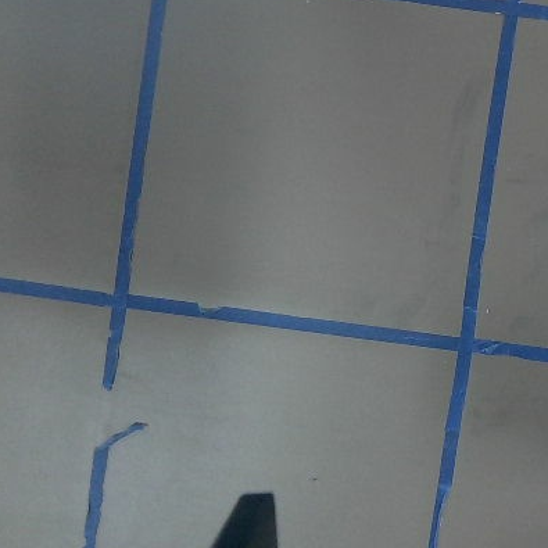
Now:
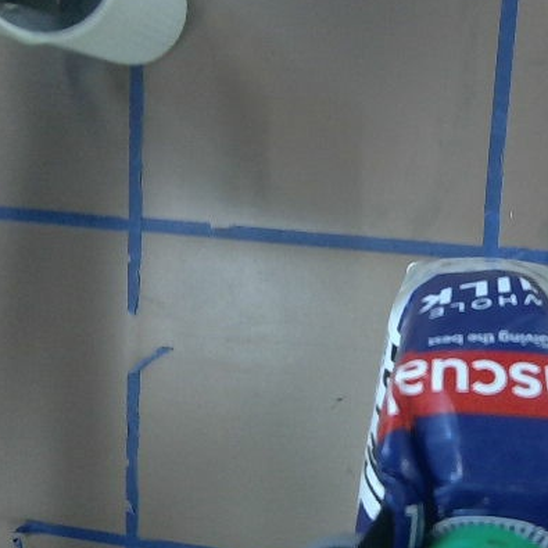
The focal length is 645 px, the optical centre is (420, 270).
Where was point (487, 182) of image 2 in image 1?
[467, 280]
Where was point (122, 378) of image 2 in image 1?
[89, 453]
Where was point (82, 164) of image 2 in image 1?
[69, 238]
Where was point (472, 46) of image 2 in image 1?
[460, 160]
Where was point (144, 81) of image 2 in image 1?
[146, 162]
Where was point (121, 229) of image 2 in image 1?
[104, 304]
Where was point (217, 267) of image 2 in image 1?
[201, 346]
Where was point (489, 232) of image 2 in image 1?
[466, 325]
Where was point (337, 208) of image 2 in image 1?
[326, 296]
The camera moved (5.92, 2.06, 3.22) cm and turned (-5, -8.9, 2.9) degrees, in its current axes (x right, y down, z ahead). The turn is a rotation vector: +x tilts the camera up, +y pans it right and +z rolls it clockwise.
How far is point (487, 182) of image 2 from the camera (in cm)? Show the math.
In image 1: (467, 280)
Lens distortion: small
With the camera's turn undone = (467, 280) rotated by (5, 8.9, -2.9) degrees = (569, 218)
Disparity in x = 569 − 487 = 82 px
Pixels from centre = 569 − 420 = 149 px
Depth = (focal length × move right − pixels from centre × move ahead) ÷ disparity = (645 × 5.92 − 149 × 3.22) ÷ 82 = (3818.4 − 479.78) ÷ 82 = 3338.62 ÷ 82 = 40.7 cm
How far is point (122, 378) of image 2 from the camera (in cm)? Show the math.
In image 1: (89, 453)
Lens distortion: small
With the camera's turn undone = (89, 453) rotated by (5, 8.9, -2.9) degrees = (220, 397)
Disparity in x = 220 − 122 = 98 px
Pixels from centre = 220 − 420 = -200 px
Depth = (focal length × move right − pixels from centre × move ahead) ÷ disparity = (645 × 5.92 − (-200) × 3.22) ÷ 98 = (3818.4 − (-644)) ÷ 98 = 4462.4 ÷ 98 = 45.5 cm
